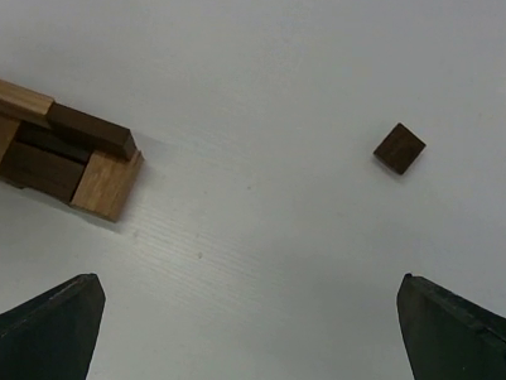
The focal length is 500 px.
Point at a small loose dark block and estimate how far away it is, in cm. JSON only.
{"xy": [400, 149], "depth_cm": 40.2}
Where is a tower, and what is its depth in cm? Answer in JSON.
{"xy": [49, 149], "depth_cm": 37.1}
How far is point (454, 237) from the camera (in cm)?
40.3
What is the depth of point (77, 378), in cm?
13.1
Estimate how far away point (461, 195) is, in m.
0.413
